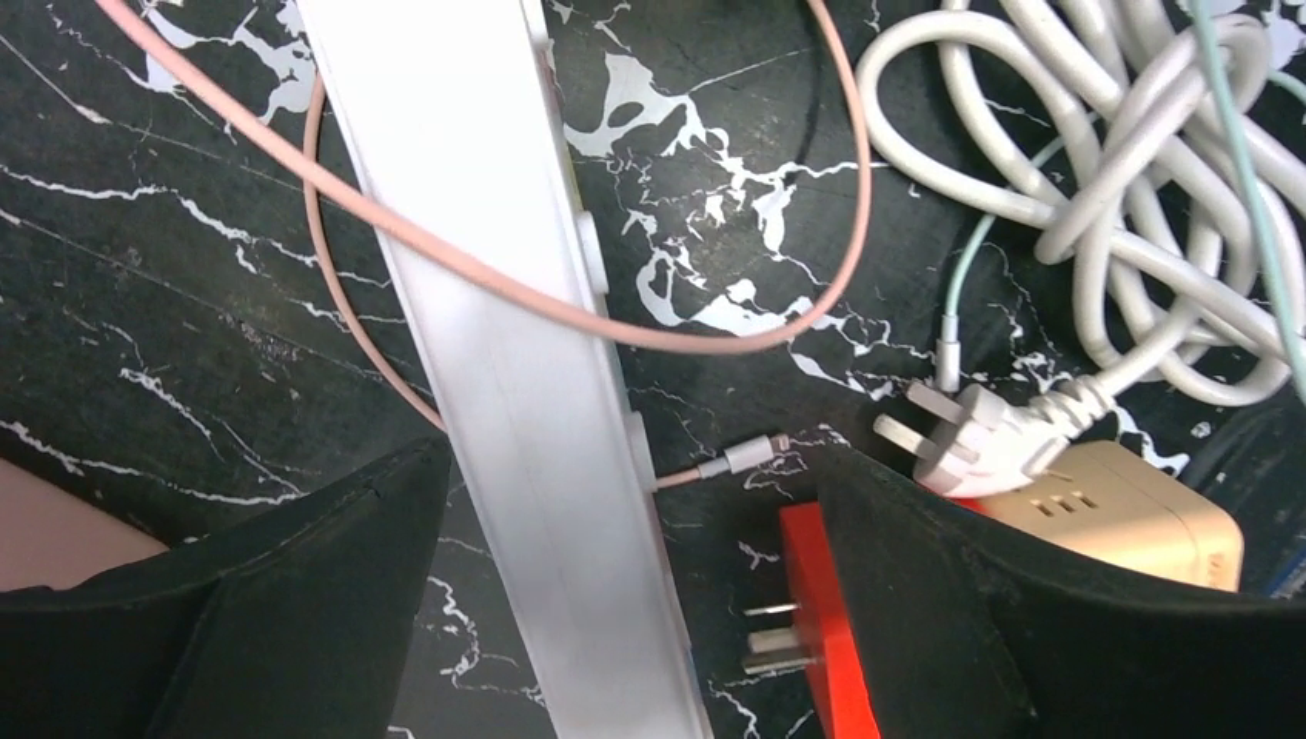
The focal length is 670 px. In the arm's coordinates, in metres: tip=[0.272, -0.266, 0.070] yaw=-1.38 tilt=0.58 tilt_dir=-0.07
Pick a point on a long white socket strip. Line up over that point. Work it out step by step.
Long white socket strip: at (433, 70)
Spot straight below the gripper: (630, 454)
Gap right in the picture ≈ -0.032 m
Gap up in the picture ≈ 0.075 m
Picture right, in the arm's axes = (cos(yaw), sin(yaw)) = (cos(-1.38), sin(-1.38)) = (0.190, -0.982)
Picture up, in the arm's axes = (-sin(yaw), cos(yaw)) = (0.982, 0.190)
Move = gap right × picture right + gap up × picture up = -0.032 × (0.190, -0.982) + 0.075 × (0.982, 0.190) = (0.068, 0.046) m
New position = tip + move = (0.272, -0.266) + (0.068, 0.046) = (0.340, -0.220) m
Length of the move = √(0.068² + 0.046²) = 0.082 m
Lined up before moving (within 0.02 m)? 0.082 ≥ 0.02, so no
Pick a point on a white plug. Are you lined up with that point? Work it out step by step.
White plug: at (995, 442)
Spot straight below the gripper: (630, 454)
Gap right in the picture ≈ 0.107 m
Gap up in the picture ≈ -0.014 m
Picture right, in the arm's axes = (cos(yaw), sin(yaw)) = (cos(-1.38), sin(-1.38)) = (0.190, -0.982)
Picture up, in the arm's axes = (-sin(yaw), cos(yaw)) = (0.982, 0.190)
Move = gap right × picture right + gap up × picture up = 0.107 × (0.190, -0.982) + (-0.014) × (0.982, 0.190) = (0.007, -0.108) m
New position = tip + move = (0.272, -0.266) + (0.007, -0.108) = (0.279, -0.374) m
Length of the move = √(0.007² + (-0.108)²) = 0.108 m
Lined up (within 0.02 m)? 0.108 ≥ 0.02, so no
